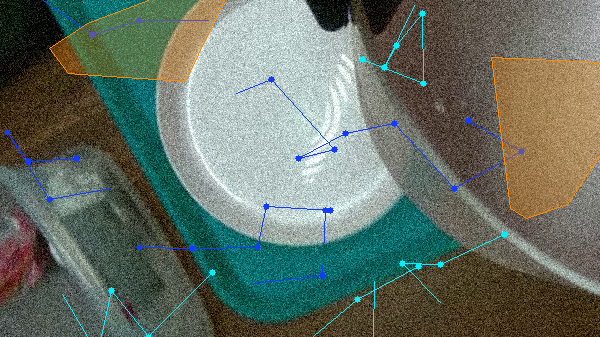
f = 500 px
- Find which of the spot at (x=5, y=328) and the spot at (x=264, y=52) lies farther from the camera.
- The spot at (x=5, y=328) is more distant.
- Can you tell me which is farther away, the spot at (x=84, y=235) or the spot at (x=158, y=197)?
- The spot at (x=158, y=197) lies farther out.
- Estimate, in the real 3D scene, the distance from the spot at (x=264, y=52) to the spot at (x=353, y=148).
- Straight line: 89 mm.
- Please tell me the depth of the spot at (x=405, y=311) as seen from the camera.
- The camera is 376 mm from the spot at (x=405, y=311).
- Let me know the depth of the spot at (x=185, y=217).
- Approximately 377 mm.
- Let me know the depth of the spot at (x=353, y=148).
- Estimated at 348 mm.
